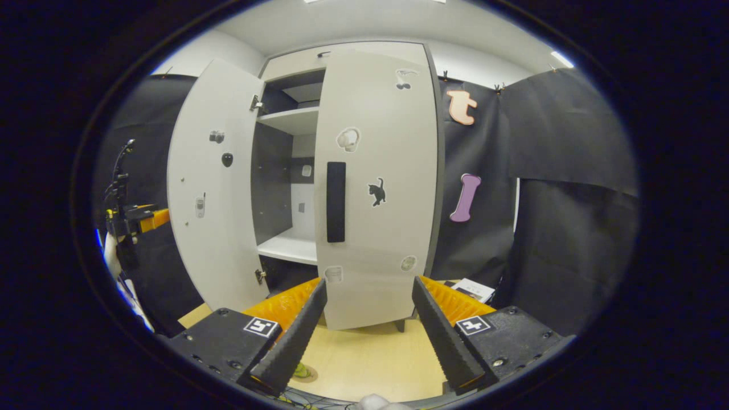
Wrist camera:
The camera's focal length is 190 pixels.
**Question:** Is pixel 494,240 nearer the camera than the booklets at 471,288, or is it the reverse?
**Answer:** booklets at 471,288

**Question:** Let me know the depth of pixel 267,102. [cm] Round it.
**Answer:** 42

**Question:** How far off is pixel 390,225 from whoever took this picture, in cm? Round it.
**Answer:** 36

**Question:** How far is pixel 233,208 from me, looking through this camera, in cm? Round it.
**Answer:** 37

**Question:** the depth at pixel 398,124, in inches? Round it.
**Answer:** 13

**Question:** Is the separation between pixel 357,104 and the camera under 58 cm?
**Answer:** yes

